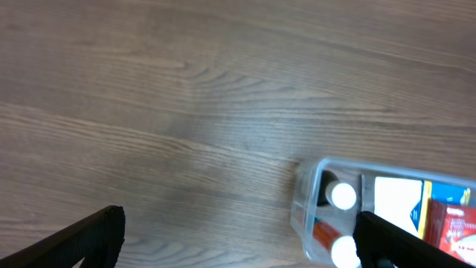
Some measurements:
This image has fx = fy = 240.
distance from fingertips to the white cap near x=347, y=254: 22 centimetres
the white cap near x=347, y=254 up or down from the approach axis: down
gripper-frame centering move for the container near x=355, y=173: 20 centimetres to the right, 17 centimetres down
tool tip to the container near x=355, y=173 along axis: 27 centimetres
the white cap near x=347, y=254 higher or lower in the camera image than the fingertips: lower
